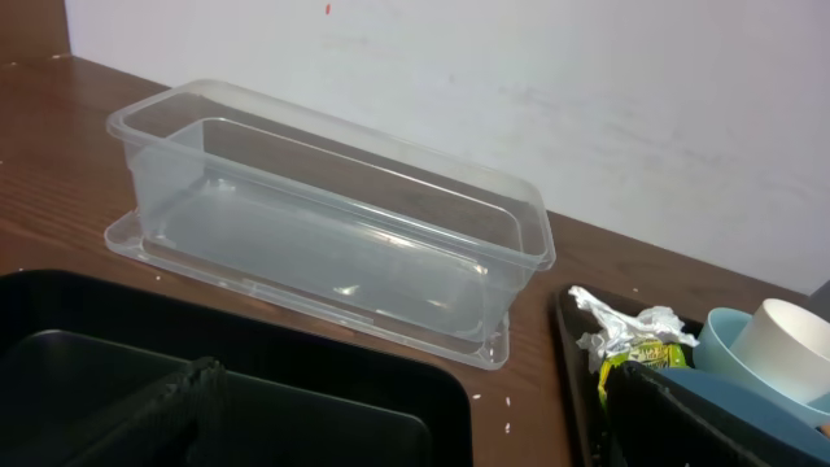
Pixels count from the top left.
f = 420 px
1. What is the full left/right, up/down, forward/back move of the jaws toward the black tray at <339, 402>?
4.9cm to the left, then 13.9cm down, then 12.0cm forward
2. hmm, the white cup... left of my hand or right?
Right
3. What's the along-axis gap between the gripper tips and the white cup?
18.9cm
